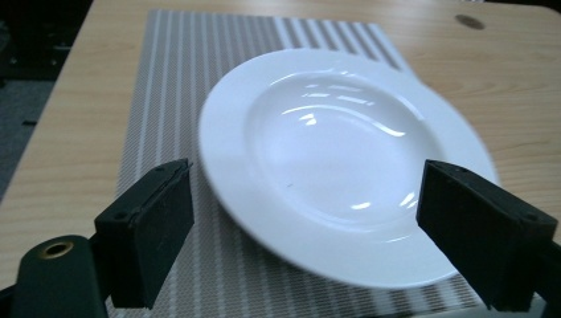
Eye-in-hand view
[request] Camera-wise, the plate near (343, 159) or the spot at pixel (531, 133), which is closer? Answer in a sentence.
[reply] From the camera's viewpoint, the closer of the plate near (343, 159) and the spot at pixel (531, 133) is the plate near (343, 159).
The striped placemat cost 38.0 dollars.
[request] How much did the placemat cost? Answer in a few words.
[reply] 38.0 dollars
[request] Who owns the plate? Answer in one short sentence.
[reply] I can't tell from the photo who owns it.
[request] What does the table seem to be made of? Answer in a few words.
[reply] Light-coloured wood
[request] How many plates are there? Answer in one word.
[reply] One
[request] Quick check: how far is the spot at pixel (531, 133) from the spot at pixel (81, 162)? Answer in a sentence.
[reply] Measured point to point, the spot at pixel (531, 133) and the spot at pixel (81, 162) are 42 centimeters apart.
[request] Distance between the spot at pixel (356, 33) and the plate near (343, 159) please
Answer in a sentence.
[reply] The vector from the spot at pixel (356, 33) to the plate near (343, 159) has a length of 23 centimeters.
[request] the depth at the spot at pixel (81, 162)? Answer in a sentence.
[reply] The spot at pixel (81, 162) appears at a camera distance of 20 centimeters.
